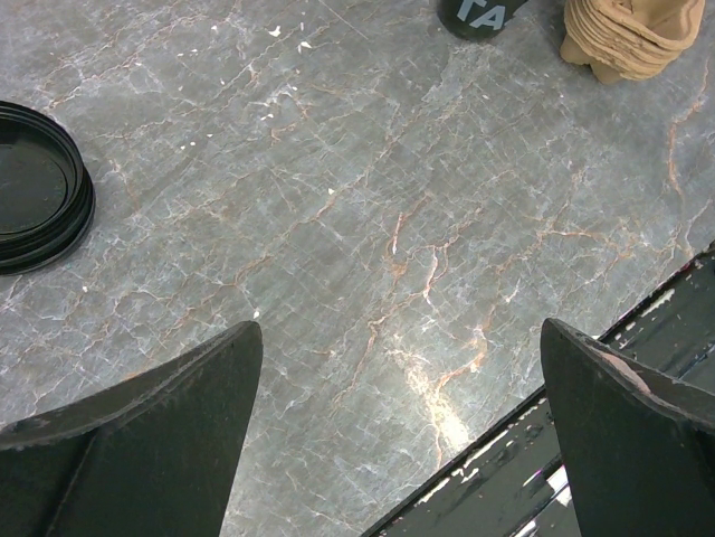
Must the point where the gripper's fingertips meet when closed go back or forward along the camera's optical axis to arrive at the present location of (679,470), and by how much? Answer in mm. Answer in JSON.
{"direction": "back", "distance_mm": 80}

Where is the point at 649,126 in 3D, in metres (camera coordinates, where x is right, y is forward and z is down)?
(0.286, 0.445, -0.139)

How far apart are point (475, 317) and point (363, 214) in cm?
11.7

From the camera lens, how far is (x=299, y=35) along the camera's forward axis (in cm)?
39.9

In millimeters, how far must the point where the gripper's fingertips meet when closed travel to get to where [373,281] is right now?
210

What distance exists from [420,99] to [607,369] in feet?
1.146

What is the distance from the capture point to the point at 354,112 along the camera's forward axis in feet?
1.280

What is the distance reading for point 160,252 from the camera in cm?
33.8

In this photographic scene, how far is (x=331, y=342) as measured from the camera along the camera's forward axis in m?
0.342

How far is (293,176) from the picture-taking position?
14.49 inches

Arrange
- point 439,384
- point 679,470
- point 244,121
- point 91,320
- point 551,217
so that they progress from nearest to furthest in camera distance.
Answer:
point 679,470
point 91,320
point 439,384
point 244,121
point 551,217

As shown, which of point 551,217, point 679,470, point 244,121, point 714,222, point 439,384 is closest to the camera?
point 679,470

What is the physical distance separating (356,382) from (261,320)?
7.8 cm

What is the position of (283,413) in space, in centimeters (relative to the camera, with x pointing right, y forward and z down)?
(-4.8, 32.6, 9.6)

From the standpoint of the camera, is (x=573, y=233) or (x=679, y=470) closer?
(x=679, y=470)

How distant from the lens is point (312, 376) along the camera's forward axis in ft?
1.098

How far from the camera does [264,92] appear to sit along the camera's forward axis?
381 millimetres

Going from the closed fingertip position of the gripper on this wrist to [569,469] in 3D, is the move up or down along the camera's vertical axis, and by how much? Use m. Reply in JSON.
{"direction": "down", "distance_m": 0.032}

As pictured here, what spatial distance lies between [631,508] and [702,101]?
1.771 ft

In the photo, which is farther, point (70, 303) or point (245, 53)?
point (245, 53)

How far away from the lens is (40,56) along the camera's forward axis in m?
0.357

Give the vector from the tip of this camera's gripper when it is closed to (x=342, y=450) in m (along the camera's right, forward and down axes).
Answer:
(-0.023, 0.177, 0.103)

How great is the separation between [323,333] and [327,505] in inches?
4.39

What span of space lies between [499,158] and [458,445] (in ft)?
0.775

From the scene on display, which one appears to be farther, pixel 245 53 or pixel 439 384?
pixel 245 53

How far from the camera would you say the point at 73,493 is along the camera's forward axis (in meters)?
0.068

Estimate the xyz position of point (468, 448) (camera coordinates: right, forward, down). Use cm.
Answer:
(8.1, 34.4, 13.1)
